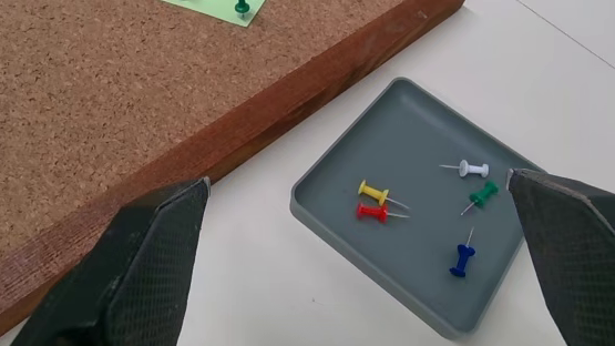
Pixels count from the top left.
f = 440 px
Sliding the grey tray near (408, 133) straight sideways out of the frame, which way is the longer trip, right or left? left
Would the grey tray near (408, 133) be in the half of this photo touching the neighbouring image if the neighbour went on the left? no
